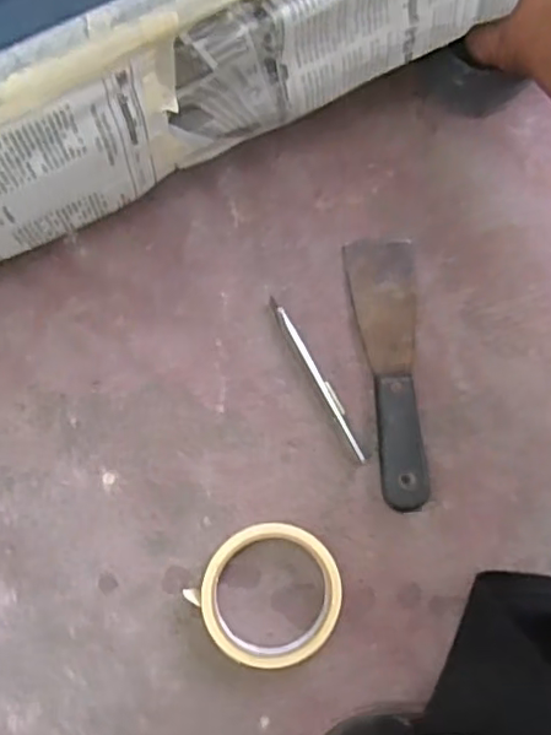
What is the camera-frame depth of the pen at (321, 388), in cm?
51.0
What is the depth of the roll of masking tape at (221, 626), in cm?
48.0
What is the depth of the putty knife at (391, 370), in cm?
51.4
